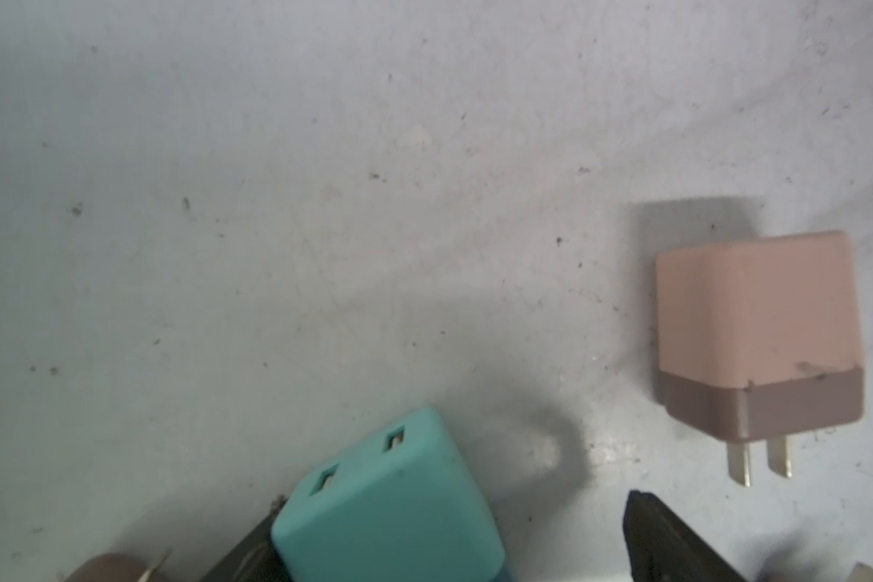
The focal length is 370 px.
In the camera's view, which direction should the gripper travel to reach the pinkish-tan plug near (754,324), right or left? right
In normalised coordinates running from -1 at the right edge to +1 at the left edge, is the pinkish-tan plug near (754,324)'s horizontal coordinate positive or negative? negative
